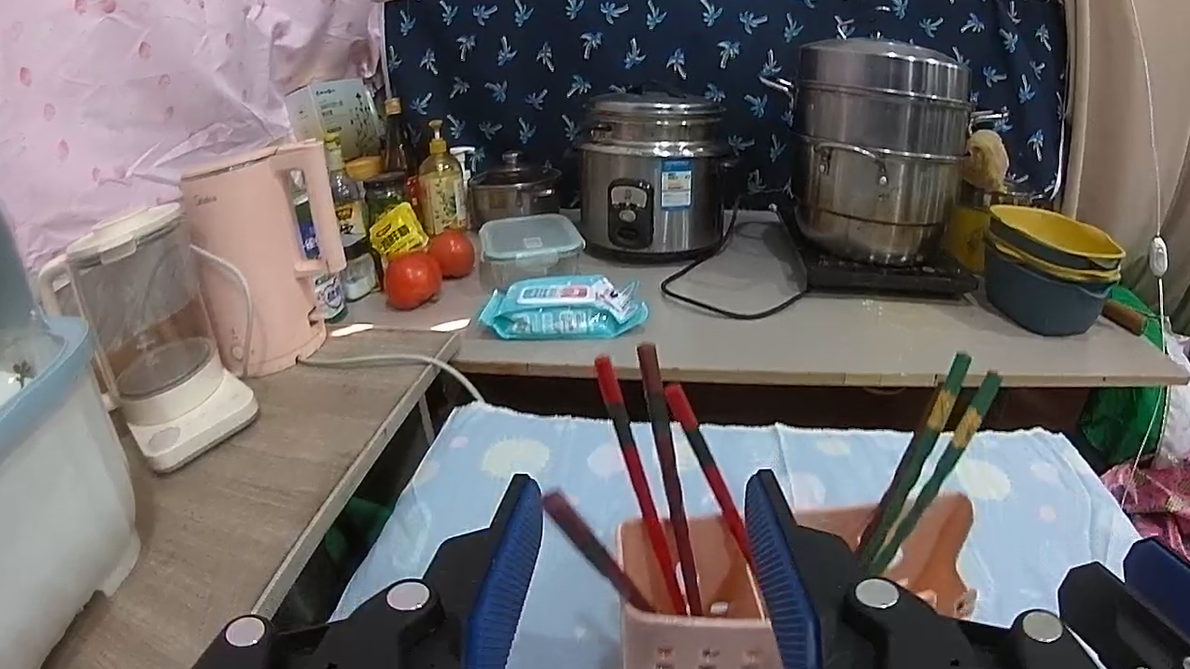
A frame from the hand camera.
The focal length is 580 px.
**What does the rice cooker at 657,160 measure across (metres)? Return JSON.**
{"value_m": 0.242}

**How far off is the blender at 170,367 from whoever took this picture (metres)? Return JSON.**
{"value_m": 0.422}

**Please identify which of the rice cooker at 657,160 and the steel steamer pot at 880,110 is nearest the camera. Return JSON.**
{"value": "steel steamer pot"}

